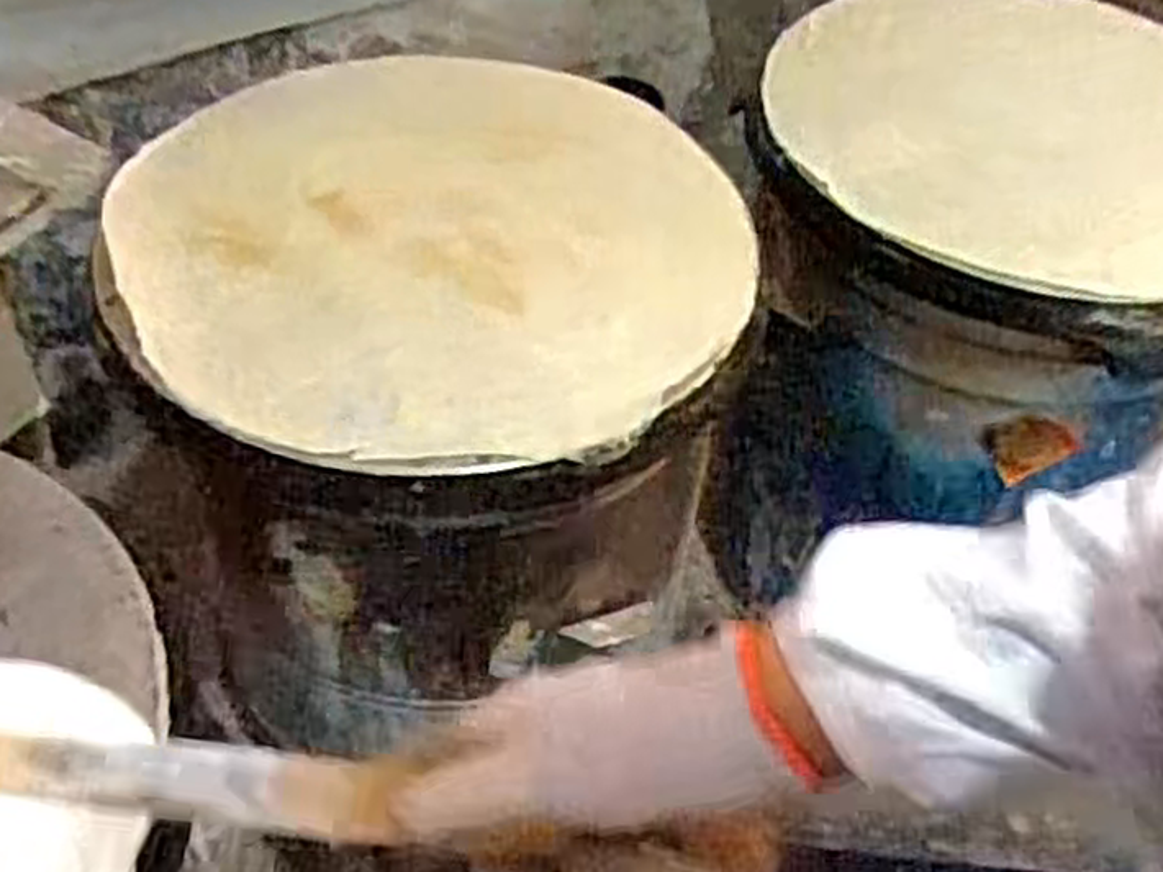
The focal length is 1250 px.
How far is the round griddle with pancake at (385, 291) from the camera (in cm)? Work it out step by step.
Edges: (94, 274), (758, 270)
True span: about 39.5 cm
Apparent span = sqrt((758 - 94)^2 + (274 - 270)^2) = 664 px
Distance from the camera = focal length * true span / apparent span = 1250 * 39.5 / 664 = 74.4 cm
